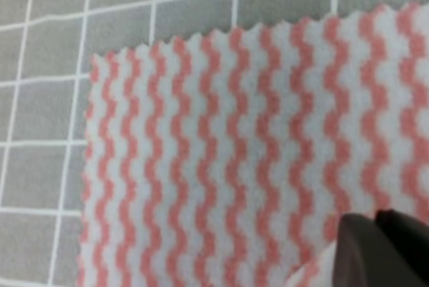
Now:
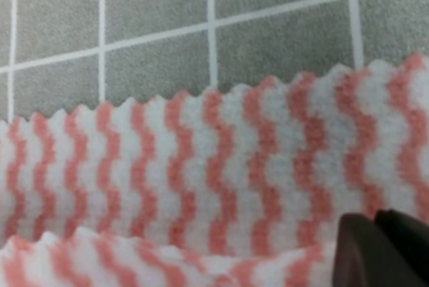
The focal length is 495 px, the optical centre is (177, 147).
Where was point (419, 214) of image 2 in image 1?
out of view
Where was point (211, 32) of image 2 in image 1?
out of view
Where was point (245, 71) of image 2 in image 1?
[362, 3]
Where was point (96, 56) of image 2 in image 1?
out of view
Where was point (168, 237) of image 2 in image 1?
[288, 127]
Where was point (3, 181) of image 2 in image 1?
[144, 90]
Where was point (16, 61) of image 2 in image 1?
out of view
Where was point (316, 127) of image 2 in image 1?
[419, 43]
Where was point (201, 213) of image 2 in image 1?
[317, 109]
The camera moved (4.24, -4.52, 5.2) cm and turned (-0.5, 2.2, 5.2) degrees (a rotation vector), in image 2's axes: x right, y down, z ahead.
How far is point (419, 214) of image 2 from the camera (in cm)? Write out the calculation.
Same point in image 1: out of view, so can't triangulate
Depth ≈ 13.5 cm
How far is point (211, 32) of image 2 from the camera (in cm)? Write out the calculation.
Same point in image 1: out of view, so can't triangulate
Depth ≈ 17.5 cm
